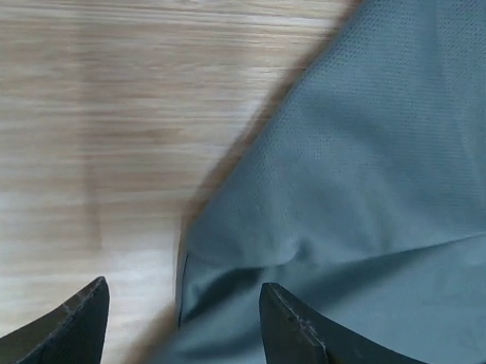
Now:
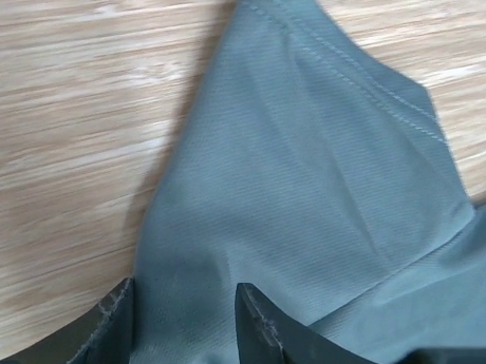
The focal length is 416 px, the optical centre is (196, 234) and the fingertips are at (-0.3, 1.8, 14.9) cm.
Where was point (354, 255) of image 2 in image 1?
[467, 199]
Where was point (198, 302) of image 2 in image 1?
[305, 189]
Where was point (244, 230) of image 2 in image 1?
[372, 137]
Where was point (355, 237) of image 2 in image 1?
[474, 182]
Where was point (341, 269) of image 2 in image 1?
[450, 208]
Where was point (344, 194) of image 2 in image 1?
[480, 134]
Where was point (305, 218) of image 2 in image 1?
[432, 147]
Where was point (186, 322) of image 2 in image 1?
[295, 200]
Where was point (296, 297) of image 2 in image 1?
[399, 219]
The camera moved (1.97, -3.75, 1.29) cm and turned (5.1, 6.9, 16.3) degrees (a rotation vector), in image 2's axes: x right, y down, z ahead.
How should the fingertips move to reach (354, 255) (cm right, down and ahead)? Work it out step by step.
In image 1: (467, 199)
Lens distortion: small
Corrected for the turn = (467, 199) rotated by (-5.1, -6.9, -16.3) degrees = (385, 174)
Disparity in y = 174 - 255 = -81 px
Pixels from centre = 174 - 234 = -60 px
Depth = (focal length * move down - pixels from centre * move ahead) / disparity = (416 * (-3.75) - (-60) * 1.29) / (-81) = (-1560 - (-77.4)) / (-81) = -1482.6 / (-81) = 18.3 cm
Right of the camera = (x - centre x) * depth / focal length = (354 - 196) * 18.3 / 416 = 7.0 cm
Down from the camera = (y - centre y) * depth / focal length = (255 - 234) * 18.3 / 416 = 0.9 cm
Offset = (right, down, depth) - fingertips = (7.0, 0.9, 18.3) - (-0.3, 1.8, 14.9) = (7.3, -0.9, 3.4) cm
Between the fingers? no
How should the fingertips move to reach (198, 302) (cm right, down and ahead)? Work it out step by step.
In image 1: (305, 189)
Lens distortion: small
Corrected for the turn = (305, 189) rotated by (-5.1, -6.9, -16.3) degrees = (242, 205)
Disparity in y = 205 - 302 = -97 px
Pixels from centre = 205 - 234 = -29 px
Depth = (focal length * move down - pixels from centre * move ahead) / disparity = (416 * (-3.75) - (-29) * 1.29) / (-97) = (-1560 - (-37.41)) / (-97) = -1522.59 / (-97) = 15.7 cm
Right of the camera = (x - centre x) * depth / focal length = (198 - 196) * 15.7 / 416 = 0.1 cm
Down from the camera = (y - centre y) * depth / focal length = (302 - 234) * 15.7 / 416 = 2.6 cm
Offset = (right, down, depth) - fingertips = (0.1, 2.6, 15.7) - (-0.3, 1.8, 14.9) = (0.4, 0.8, 0.8) cm
Between the fingers? maybe
